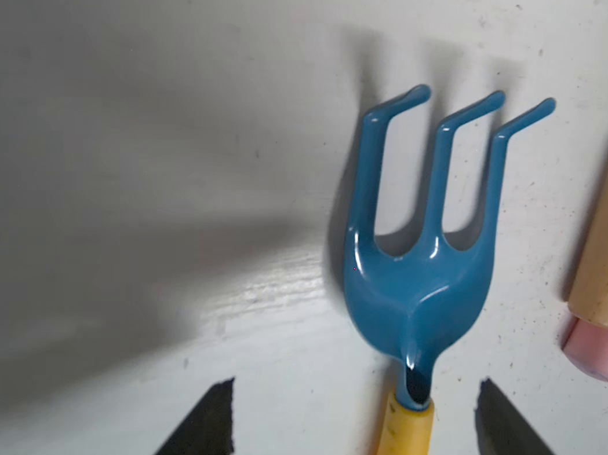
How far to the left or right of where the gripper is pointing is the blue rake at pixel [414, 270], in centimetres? Right 2.1 centimetres.
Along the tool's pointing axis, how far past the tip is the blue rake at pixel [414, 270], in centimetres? 4.8 centimetres.
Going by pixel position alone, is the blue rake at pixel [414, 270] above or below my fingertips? Above.
